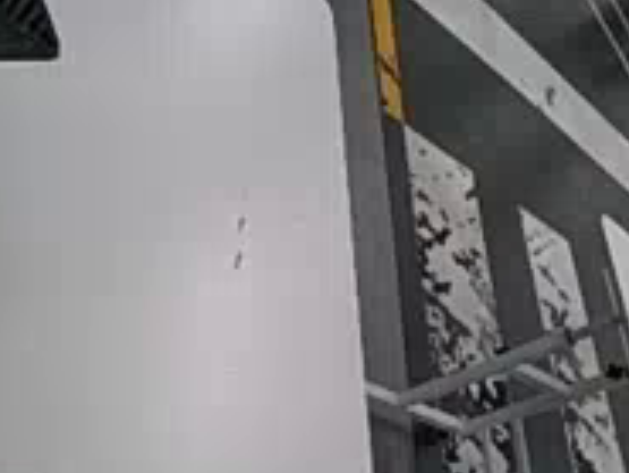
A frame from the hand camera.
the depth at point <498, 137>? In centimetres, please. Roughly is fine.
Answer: 315 centimetres or so.
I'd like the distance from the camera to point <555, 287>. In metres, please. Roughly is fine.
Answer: 2.91 metres or so.
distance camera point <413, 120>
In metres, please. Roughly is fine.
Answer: I'd say 2.66 metres.
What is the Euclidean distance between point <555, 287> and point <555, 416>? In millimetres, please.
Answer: Around 626 millimetres, point to point.
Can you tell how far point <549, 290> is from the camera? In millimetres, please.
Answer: About 2845 millimetres from the camera.
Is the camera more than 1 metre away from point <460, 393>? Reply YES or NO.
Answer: YES.
